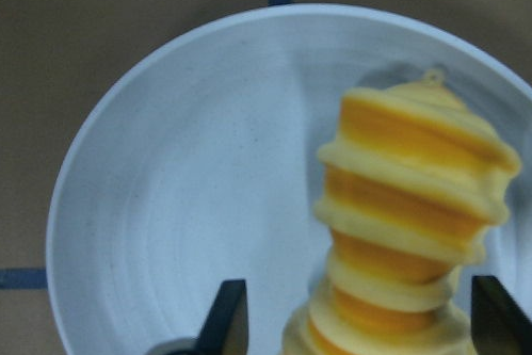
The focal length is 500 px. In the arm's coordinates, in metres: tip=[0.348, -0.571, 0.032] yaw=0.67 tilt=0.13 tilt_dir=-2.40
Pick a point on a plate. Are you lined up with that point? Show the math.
Plate: at (191, 183)
Spot straight below the gripper: (357, 298)
Offset right in the picture ≈ -0.067 m
Offset up in the picture ≈ 0.029 m
Picture right, in the arm's axes = (cos(yaw), sin(yaw)) = (cos(0.67), sin(0.67)) = (0.784, 0.621)
Picture up, in the arm's axes = (-sin(yaw), cos(yaw)) = (-0.621, 0.784)
Move = offset right * picture right + offset up * picture up = -0.067 * (0.784, 0.621) + 0.029 * (-0.621, 0.784) = (-0.071, -0.019) m
Goal = tip + move = (0.348, -0.571) + (-0.071, -0.019) = (0.277, -0.590) m
Length of the move = sqrt((-0.071)^2 + (-0.019)^2) = 0.073 m
Lined up (within 0.02 m)? 0.073 >= 0.02, so no
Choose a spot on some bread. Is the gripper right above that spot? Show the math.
Bread: at (415, 183)
Spot straight below the gripper: (357, 298)
Offset right in the picture ≈ 0.017 m
Offset up in the picture ≈ 0.041 m
Picture right, in the arm's axes = (cos(yaw), sin(yaw)) = (cos(0.67), sin(0.67)) = (0.784, 0.621)
Picture up, in the arm's axes = (-sin(yaw), cos(yaw)) = (-0.621, 0.784)
Move = offset right * picture right + offset up * picture up = 0.017 * (0.784, 0.621) + 0.041 * (-0.621, 0.784) = (-0.012, 0.043) m
Goal = tip + move = (0.348, -0.571) + (-0.012, 0.043) = (0.336, -0.528) m
Length of the move = sqrt((-0.012)^2 + 0.043^2) = 0.045 m
Lined up (within 0.02 m)? 0.045 >= 0.02, so no
